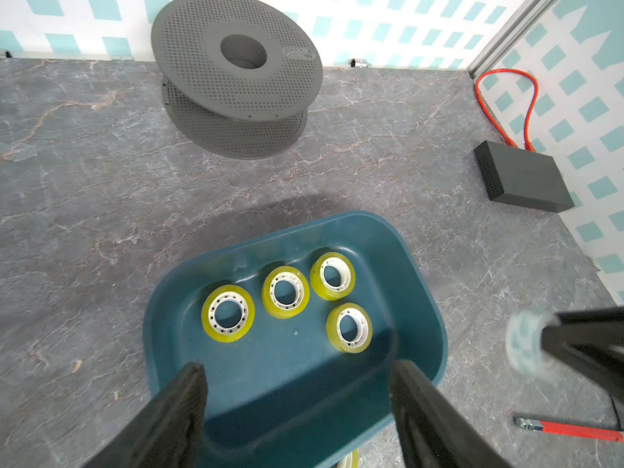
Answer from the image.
What's the horizontal direction, as seen in this image, that the grey spool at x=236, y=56 should be moved to line up with the gripper? Answer: Right.
Hey, the gripper's getting a bit close to the tape roll at x=231, y=293 — which way should it scoot sideways to back off? Answer: Right.
Down or up — which way should the gripper shift in the frame to approach the grey spool? Answer: Up.
Picture-wise, is the tape roll at x=231, y=293 up or down from the grey spool? Answer: Down.
Would a 24 centimetres advance along the gripper axis move the fingertips beyond the level of the tape roll at x=231, y=293? True or false? Answer: True.
Ignoring left and right, is the grey spool up or down from the yellow roll at x=286, y=273 in the picture? Answer: Up.
